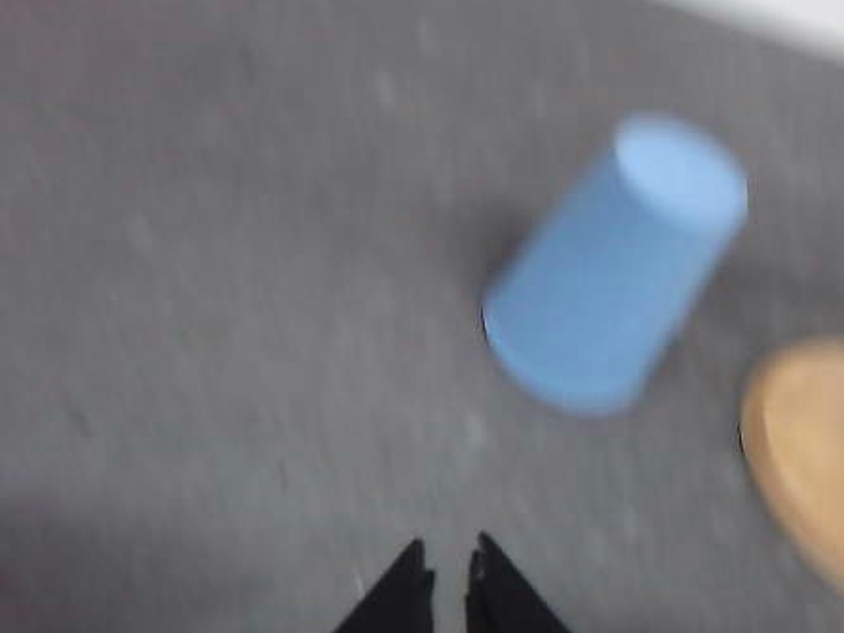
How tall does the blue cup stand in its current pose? It's 108 millimeters tall.
